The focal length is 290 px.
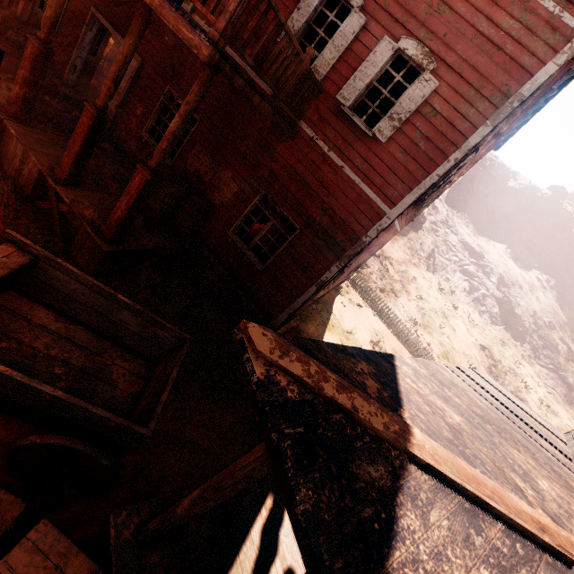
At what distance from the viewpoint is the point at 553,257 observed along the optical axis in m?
50.8

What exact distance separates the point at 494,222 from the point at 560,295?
1553cm

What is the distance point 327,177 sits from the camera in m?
6.59

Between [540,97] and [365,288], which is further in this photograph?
[365,288]

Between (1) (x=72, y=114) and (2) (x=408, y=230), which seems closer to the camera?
(1) (x=72, y=114)

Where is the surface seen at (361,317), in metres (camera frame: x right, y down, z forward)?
(4.62, 1.91, 17.70)

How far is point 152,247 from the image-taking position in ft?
21.2

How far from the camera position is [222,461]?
17.3 ft

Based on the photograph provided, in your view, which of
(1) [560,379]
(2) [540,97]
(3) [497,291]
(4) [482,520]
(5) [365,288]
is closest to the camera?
(4) [482,520]

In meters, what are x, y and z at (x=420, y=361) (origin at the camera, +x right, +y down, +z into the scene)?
(2.05, 1.15, 4.43)

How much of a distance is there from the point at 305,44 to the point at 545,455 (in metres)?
8.85

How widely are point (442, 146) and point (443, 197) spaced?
163 feet

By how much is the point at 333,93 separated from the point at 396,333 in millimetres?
17987

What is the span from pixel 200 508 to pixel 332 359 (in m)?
1.78

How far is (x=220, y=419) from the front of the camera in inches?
230

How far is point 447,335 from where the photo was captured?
24.6m

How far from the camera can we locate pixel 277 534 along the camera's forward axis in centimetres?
400

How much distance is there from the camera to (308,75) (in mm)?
5645

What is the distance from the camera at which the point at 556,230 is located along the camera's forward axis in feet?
172

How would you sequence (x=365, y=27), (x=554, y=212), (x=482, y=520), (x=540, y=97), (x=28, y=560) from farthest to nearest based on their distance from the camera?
(x=554, y=212), (x=540, y=97), (x=365, y=27), (x=28, y=560), (x=482, y=520)

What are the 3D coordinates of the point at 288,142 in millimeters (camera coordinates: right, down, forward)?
(32, -3434, 6805)

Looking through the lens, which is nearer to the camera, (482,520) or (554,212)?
(482,520)

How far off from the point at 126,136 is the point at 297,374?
975 cm
